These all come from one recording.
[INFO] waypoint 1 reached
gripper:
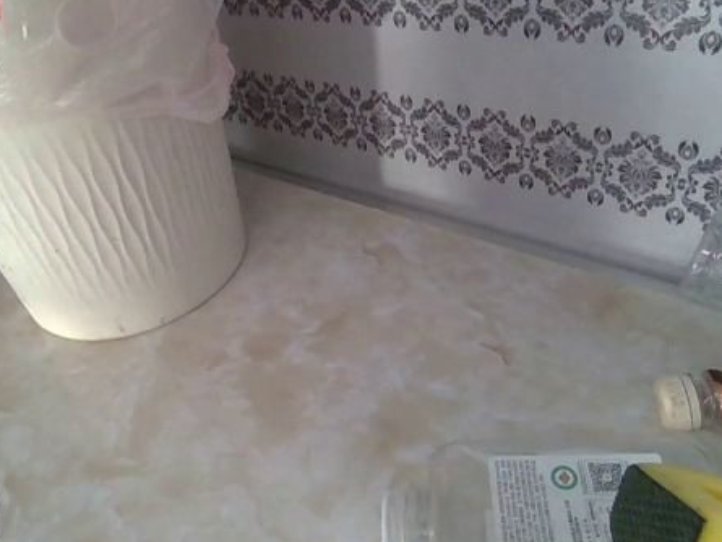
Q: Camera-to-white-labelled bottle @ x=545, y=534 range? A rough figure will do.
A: around 311 millimeters
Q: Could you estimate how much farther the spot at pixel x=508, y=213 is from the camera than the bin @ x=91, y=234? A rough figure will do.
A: around 137 millimeters
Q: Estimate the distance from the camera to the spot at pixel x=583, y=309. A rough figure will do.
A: around 497 millimeters
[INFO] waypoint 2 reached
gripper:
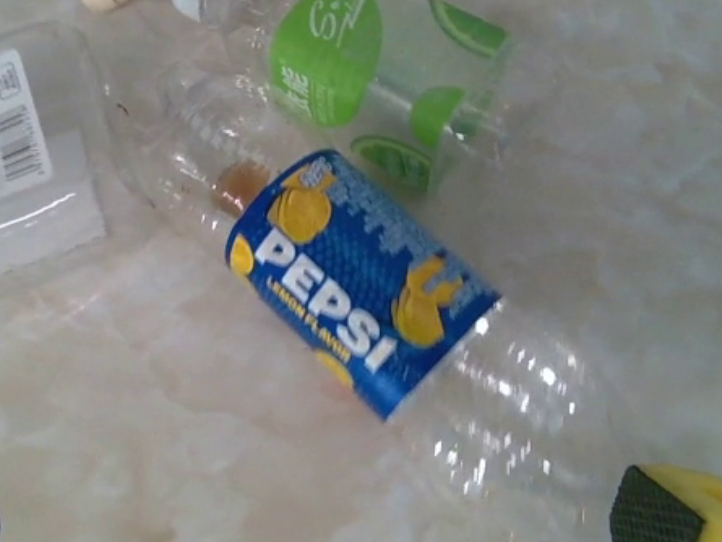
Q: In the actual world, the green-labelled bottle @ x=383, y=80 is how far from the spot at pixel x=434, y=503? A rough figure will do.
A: around 149 millimeters
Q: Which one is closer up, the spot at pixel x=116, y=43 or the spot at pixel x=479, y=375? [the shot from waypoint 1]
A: the spot at pixel x=116, y=43
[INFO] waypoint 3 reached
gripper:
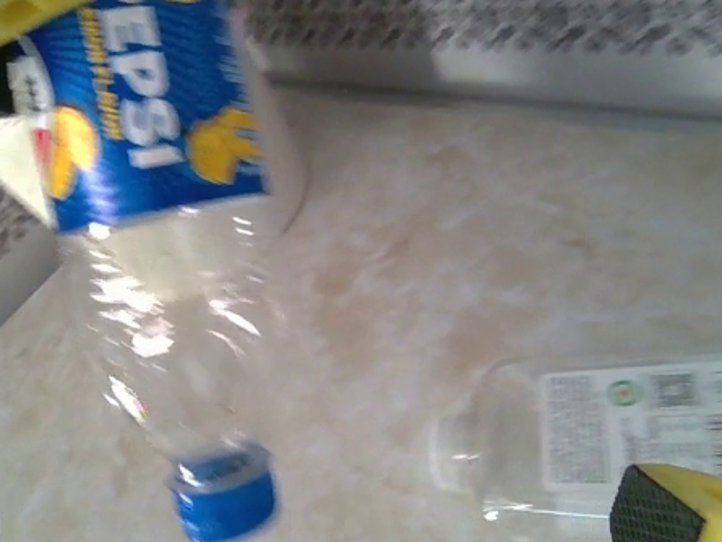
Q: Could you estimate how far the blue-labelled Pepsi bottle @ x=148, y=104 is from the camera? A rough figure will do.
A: around 161 millimeters
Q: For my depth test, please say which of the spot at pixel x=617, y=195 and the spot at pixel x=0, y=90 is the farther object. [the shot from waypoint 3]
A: the spot at pixel x=617, y=195
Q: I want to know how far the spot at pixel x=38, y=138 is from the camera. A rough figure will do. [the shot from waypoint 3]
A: around 169 millimeters
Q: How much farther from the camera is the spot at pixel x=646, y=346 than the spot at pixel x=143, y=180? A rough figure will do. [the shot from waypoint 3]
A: around 208 millimeters
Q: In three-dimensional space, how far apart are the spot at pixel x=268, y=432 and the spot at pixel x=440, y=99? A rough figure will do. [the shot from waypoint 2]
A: around 134 millimeters
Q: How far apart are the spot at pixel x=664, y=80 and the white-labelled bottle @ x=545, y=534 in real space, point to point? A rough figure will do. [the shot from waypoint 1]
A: around 317 millimeters
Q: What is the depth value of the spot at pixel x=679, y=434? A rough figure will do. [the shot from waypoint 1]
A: around 404 millimeters
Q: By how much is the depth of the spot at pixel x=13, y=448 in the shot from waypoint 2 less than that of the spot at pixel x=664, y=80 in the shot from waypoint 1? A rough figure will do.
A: 221 millimeters
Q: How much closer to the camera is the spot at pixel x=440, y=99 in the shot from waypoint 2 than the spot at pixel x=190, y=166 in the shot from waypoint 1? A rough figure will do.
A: 274 millimeters
